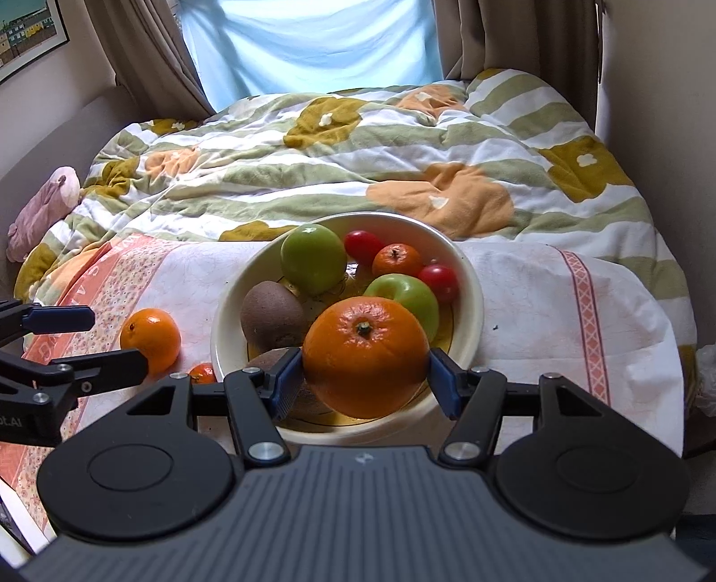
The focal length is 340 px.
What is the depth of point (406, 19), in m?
1.045
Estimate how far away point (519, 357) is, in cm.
21.4
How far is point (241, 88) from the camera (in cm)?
138.3
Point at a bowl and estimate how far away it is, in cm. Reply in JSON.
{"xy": [331, 427], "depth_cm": 19.1}
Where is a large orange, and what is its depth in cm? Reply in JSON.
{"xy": [366, 348], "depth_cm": 11.9}
